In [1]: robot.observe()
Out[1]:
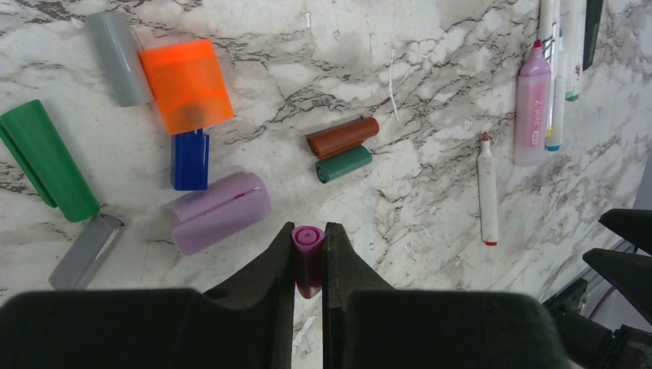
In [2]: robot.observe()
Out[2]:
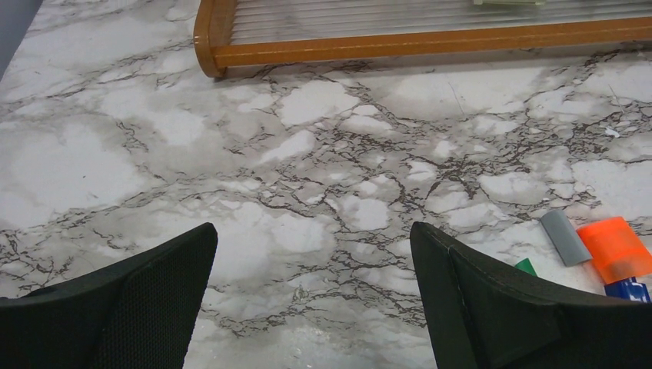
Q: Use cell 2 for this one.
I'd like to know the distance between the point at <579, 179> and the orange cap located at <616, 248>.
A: Straight-line distance, the point at <579, 179> to the orange cap located at <616, 248>: 50 mm.
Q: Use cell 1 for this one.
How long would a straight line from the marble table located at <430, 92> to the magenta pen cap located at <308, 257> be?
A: Taking depth into account, the marble table located at <430, 92> and the magenta pen cap located at <308, 257> are 148 mm apart.
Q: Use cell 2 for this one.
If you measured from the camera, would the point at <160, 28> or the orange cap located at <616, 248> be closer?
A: Between the point at <160, 28> and the orange cap located at <616, 248>, the one closer to the camera is the orange cap located at <616, 248>.
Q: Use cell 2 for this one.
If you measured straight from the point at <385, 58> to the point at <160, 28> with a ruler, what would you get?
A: Measured in 3D, the distance from the point at <385, 58> to the point at <160, 28> is 207 mm.
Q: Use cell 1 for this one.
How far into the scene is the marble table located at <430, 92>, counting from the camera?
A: The range from the camera to the marble table located at <430, 92> is 215 mm.
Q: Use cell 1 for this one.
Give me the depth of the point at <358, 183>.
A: From the lens, the point at <358, 183> is about 201 mm away.
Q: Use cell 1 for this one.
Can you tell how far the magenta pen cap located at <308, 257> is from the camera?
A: The camera sees the magenta pen cap located at <308, 257> at a depth of 119 mm.
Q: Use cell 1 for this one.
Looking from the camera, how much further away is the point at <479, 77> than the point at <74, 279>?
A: The depth of the point at <479, 77> exceeds that of the point at <74, 279> by 115 mm.
